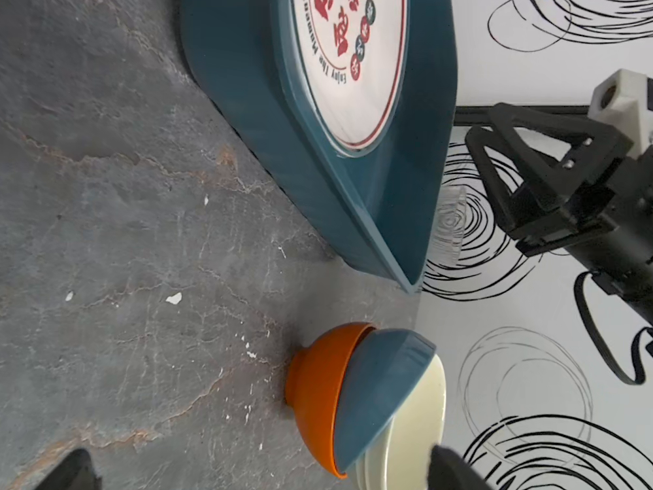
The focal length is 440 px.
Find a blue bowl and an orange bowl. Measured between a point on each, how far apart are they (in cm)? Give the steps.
Blue bowl: pixel (388, 364), depth ≈ 31.0 cm
Orange bowl: pixel (318, 366), depth ≈ 33.2 cm
Difference across the image ≈ 4.8 cm
Depth difference = 33.2 - 31.0 = 2.2 cm
Distance = sqrt(difference across the image^2 + depth difference^2) = sqrt(4.8^2 + 2.2^2) = 5.3 cm
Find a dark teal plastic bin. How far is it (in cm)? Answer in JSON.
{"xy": [231, 9], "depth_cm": 17.7}
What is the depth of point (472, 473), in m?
0.082
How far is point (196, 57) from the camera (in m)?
0.201
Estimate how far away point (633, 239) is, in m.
0.292
